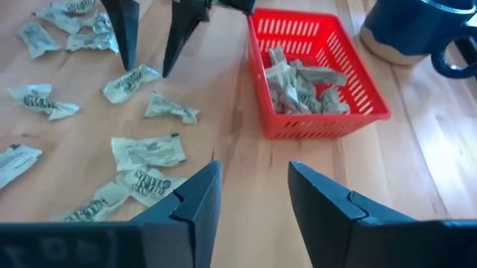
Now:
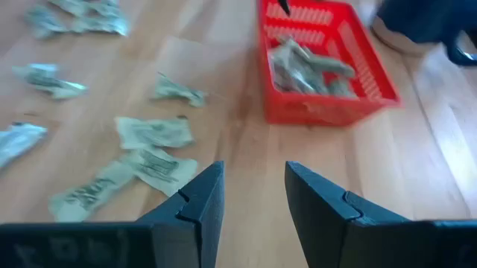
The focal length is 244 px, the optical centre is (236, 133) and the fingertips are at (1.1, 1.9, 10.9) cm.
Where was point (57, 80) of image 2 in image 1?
[51, 101]
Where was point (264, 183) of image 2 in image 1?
[255, 196]
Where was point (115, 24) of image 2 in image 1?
[108, 41]
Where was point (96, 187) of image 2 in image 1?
[93, 209]
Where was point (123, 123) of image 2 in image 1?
[117, 144]
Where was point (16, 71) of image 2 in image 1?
[11, 93]
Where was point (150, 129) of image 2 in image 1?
[144, 149]
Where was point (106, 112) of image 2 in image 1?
[100, 133]
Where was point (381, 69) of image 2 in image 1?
[370, 82]
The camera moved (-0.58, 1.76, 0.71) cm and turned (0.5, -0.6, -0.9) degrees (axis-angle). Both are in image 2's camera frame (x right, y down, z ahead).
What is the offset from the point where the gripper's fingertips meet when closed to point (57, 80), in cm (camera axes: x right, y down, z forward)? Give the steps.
In image 1: (51, 101)
Lens distortion: small
With the camera's turn undone = (51, 101) rotated by (-0.5, 0.6, 0.9) degrees = (56, 101)
Shift in y = 101 - 80 = 21 px
Pixels from centre = 101 - 133 = -32 px
Depth = (focal length × move down - pixels from centre × move ahead) / shift = (244 × 1.76 - (-32) × 0.71) / 21 = (429.44 - (-22.72)) / 21 = 452.16 / 21 = 21.5 cm
Right of the camera ≈ -16.1 cm
Down from the camera ≈ -4.7 cm
From the fingertips = (right, down, depth) - fingertips = (-16.1, -4.7, 21.5) - (1.1, 1.9, 10.9) = (-17.2, -6.6, 10.6) cm
Between the fingers? no
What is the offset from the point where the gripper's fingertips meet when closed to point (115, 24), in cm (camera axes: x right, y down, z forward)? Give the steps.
In image 1: (108, 41)
Lens distortion: small
With the camera's turn undone = (108, 41) rotated by (-0.5, 0.6, 0.9) degrees = (113, 42)
Shift in y = 42 - 24 = 18 px
Pixels from centre = 42 - 133 = -91 px
Depth = (focal length × move down - pixels from centre × move ahead) / shift = (244 × 1.76 - (-91) × 0.71) / 18 = (429.44 - (-64.61)) / 18 = 494.05 / 18 = 27.4 cm
Right of the camera = (x - centre x) × depth / focal length = (115 - 236) × 27.4 / 244 = -13.6 cm
Down from the camera = (y - centre y) × depth / focal length = (24 - 133) × 27.4 / 244 = -12.2 cm
From the fingertips = (right, down, depth) - fingertips = (-13.6, -12.2, 27.4) - (1.1, 1.9, 10.9) = (-14.7, -14.1, 16.5) cm
Between the fingers? no
